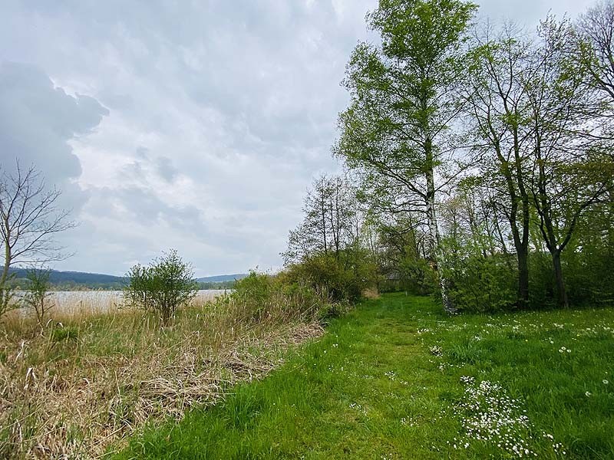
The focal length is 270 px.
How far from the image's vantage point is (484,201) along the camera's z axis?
1439cm

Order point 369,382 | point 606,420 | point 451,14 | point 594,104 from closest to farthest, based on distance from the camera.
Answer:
point 606,420 → point 369,382 → point 594,104 → point 451,14

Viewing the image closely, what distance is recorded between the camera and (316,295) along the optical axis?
35.6ft

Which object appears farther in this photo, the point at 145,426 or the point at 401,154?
the point at 401,154

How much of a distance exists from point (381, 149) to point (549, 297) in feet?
29.6

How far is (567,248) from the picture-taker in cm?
1045

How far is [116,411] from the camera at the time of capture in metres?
3.00

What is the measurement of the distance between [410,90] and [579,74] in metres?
5.43

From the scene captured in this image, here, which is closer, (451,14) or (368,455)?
(368,455)

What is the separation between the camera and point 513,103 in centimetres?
1079

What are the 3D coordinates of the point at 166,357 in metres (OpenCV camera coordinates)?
(-2.23, 2.04, 4.22)

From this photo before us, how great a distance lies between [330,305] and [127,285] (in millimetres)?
7238

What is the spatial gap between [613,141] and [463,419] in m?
10.8

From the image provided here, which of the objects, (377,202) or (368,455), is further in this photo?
(377,202)

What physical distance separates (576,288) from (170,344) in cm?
1388

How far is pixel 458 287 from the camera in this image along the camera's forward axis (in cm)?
1039

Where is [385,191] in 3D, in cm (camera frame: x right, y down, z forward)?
(364, -179, 1227)

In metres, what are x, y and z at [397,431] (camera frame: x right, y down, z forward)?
(0.97, 2.16, 2.84)

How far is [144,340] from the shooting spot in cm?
463

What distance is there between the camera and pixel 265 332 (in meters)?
6.83

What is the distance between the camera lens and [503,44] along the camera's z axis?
35.5 ft

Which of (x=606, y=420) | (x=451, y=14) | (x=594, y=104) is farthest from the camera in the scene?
(x=451, y=14)

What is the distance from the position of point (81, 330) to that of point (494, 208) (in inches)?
591
